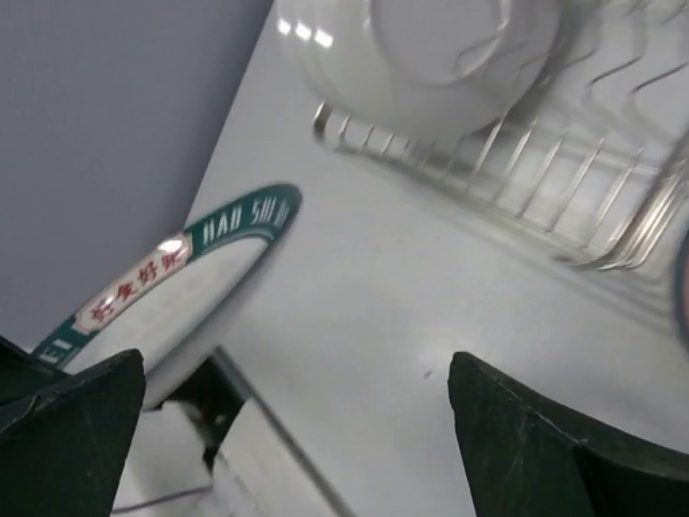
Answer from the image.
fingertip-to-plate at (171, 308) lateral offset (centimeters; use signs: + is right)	-6.6
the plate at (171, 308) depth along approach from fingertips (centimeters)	8.1
